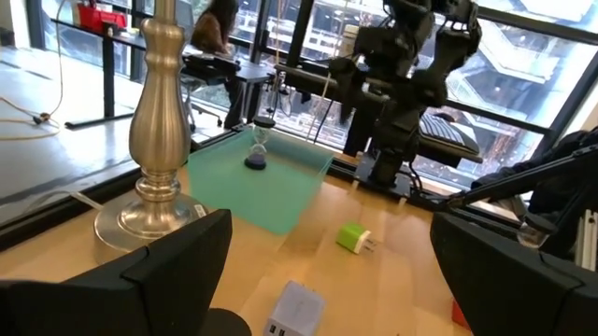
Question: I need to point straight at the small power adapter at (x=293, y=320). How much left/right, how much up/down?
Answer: You point straight at the small power adapter at (x=293, y=320) after moving 18 mm to the left and 176 mm down.

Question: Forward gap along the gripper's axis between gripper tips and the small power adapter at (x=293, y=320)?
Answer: Projected onto the approach axis, the distance from the fingertips to the small power adapter at (x=293, y=320) comes to 124 mm.

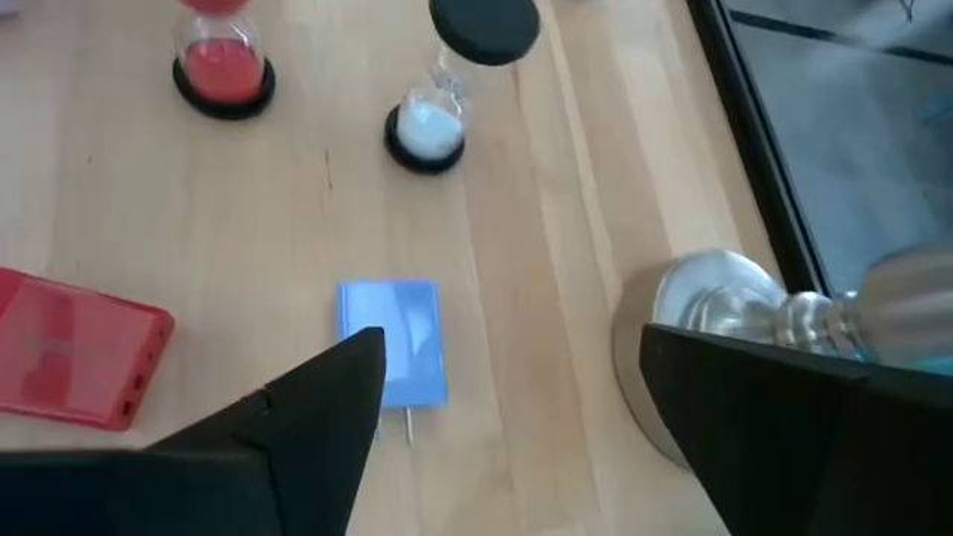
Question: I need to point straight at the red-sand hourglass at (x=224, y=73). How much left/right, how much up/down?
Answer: You point straight at the red-sand hourglass at (x=224, y=73) after moving 129 mm to the left and 61 mm up.

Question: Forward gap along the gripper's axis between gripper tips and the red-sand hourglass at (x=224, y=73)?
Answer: Projected onto the approach axis, the distance from the fingertips to the red-sand hourglass at (x=224, y=73) comes to 148 mm.

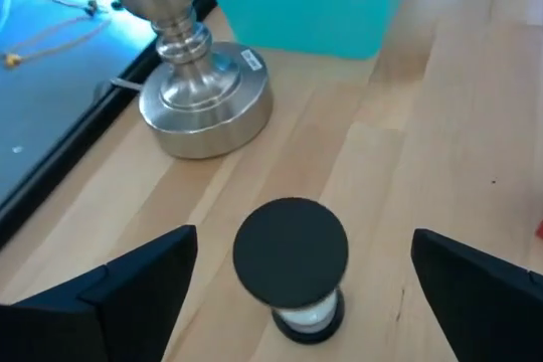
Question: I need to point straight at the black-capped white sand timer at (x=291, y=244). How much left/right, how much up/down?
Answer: You point straight at the black-capped white sand timer at (x=291, y=244) after moving 3 mm to the left and 12 mm down.

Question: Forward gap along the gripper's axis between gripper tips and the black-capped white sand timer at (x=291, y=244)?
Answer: Projected onto the approach axis, the distance from the fingertips to the black-capped white sand timer at (x=291, y=244) comes to 18 mm.

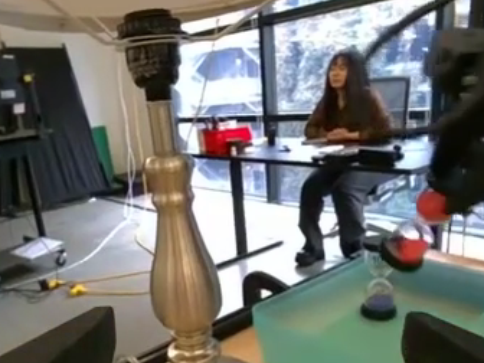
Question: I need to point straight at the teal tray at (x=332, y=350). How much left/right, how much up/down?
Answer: You point straight at the teal tray at (x=332, y=350) after moving 97 mm to the right and 178 mm down.

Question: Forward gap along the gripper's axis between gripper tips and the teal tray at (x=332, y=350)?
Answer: Projected onto the approach axis, the distance from the fingertips to the teal tray at (x=332, y=350) comes to 272 mm.

